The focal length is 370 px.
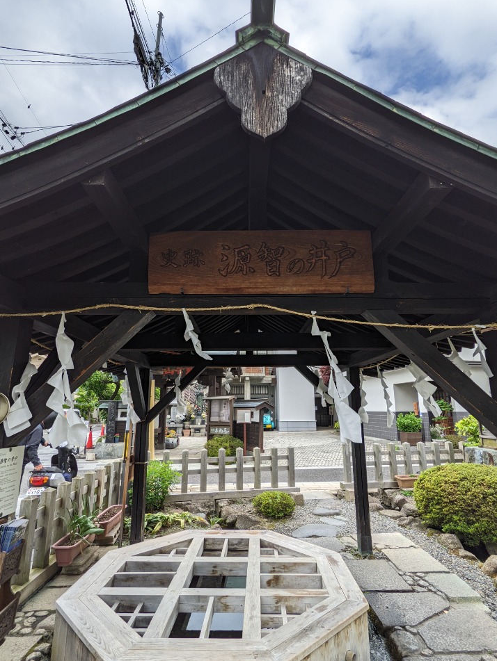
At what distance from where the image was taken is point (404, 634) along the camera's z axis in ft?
11.2

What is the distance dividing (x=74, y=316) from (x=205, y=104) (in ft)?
6.63

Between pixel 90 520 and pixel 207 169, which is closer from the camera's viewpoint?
pixel 207 169

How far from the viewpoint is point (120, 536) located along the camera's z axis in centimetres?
591

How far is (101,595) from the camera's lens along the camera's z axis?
10.3 ft

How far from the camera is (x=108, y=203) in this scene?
7.23 ft

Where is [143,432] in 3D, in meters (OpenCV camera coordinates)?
(-1.72, 1.68, 6.08)

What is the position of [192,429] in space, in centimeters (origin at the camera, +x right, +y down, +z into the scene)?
(-386, 686, 2547)

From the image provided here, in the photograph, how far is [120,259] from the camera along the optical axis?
317 centimetres

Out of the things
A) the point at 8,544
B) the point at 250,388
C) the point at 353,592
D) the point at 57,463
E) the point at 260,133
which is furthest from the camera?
the point at 250,388

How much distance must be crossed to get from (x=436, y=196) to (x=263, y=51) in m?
1.26

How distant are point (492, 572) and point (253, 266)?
17.6ft

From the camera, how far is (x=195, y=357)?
618cm

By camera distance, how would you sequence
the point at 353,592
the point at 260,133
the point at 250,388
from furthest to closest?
the point at 250,388
the point at 353,592
the point at 260,133

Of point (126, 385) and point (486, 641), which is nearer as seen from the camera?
point (486, 641)

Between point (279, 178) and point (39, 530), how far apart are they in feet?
16.3

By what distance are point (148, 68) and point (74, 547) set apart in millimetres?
13694

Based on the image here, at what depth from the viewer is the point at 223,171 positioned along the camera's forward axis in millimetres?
2587

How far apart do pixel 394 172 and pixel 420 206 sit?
0.29 m

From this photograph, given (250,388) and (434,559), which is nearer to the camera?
(434,559)

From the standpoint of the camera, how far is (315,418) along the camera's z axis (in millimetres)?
26226

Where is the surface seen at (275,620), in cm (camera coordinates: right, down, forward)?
(21, 226, 287)

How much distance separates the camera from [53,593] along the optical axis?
4308 millimetres
